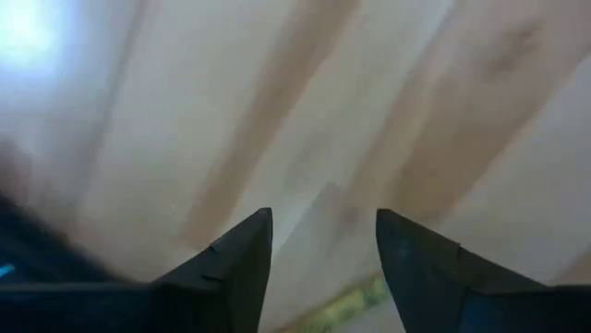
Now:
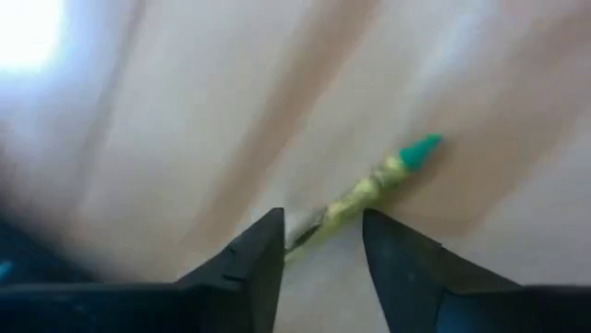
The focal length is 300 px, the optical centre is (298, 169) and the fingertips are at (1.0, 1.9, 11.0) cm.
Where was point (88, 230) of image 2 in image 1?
[85, 230]
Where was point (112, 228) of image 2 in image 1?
[108, 228]
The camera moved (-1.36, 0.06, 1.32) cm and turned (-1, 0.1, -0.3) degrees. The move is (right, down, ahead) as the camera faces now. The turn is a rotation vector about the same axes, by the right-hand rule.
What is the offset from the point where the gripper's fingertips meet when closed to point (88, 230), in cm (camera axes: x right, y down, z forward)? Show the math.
Match in image 1: (85, 230)
Lens distortion: small
Corrected for the turn = (85, 230) rotated by (1, -0.1, 0.3) degrees = (85, 224)
Shift in y = 224 - 230 = -6 px, too small to triangulate
Depth by eye ≈ 14.9 cm
Right of the camera ≈ -10.6 cm
Down from the camera ≈ 3.1 cm
Offset = (right, down, depth) - fingertips = (-10.6, 3.1, 14.9) - (1.0, 1.9, 11.0) = (-11.6, 1.2, 3.9) cm
If I closed now, would that point be between the fingertips? no
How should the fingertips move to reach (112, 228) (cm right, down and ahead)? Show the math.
Match in image 1: (108, 228)
Lens distortion: small
Corrected for the turn = (108, 228) rotated by (1, -0.1, 0.3) degrees = (108, 222)
Shift in y = 222 - 228 = -6 px, too small to triangulate
Depth by eye ≈ 14.5 cm
Right of the camera = (x - centre x) * depth / focal length = (112 - 298) * 14.5 / 300 = -9.0 cm
Down from the camera = (y - centre y) * depth / focal length = (228 - 169) * 14.5 / 300 = 2.9 cm
Offset = (right, down, depth) - fingertips = (-9.0, 2.9, 14.5) - (1.0, 1.9, 11.0) = (-10.0, 1.0, 3.5) cm
If I closed now, would that point be between the fingertips? no
